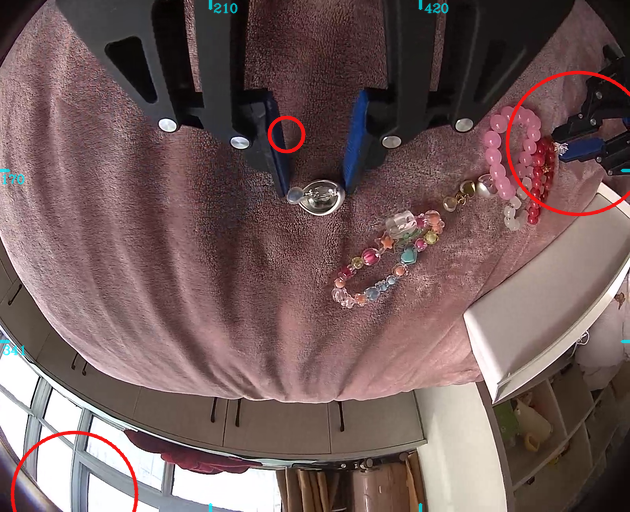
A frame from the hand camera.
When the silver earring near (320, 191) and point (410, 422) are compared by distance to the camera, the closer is the silver earring near (320, 191).
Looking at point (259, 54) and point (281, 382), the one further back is point (281, 382).
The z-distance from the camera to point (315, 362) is 24 cm.
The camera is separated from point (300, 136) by 11 cm.
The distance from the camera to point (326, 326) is 20 cm.
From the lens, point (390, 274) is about 17 cm away.
